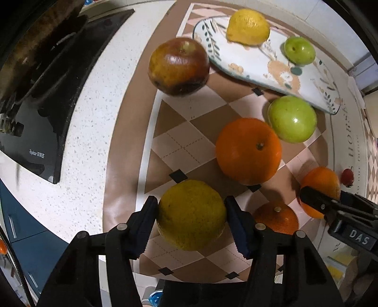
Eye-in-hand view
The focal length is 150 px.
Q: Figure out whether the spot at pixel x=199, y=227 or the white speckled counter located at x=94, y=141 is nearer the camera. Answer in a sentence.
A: Of the spot at pixel x=199, y=227 and the white speckled counter located at x=94, y=141, the one nearer the lens is the spot at pixel x=199, y=227.
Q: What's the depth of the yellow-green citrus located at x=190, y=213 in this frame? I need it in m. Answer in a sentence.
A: The yellow-green citrus located at x=190, y=213 has a depth from the camera of 0.090 m.
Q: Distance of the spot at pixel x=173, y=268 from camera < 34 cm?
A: Yes.
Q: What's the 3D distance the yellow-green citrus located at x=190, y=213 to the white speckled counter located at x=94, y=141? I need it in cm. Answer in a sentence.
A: The distance from the yellow-green citrus located at x=190, y=213 to the white speckled counter located at x=94, y=141 is 14.3 cm.
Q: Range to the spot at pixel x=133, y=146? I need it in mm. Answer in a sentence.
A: The distance between the lens and the spot at pixel x=133, y=146 is 148 mm.
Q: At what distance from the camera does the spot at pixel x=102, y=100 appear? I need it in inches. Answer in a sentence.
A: The spot at pixel x=102, y=100 sits 6.0 in from the camera.
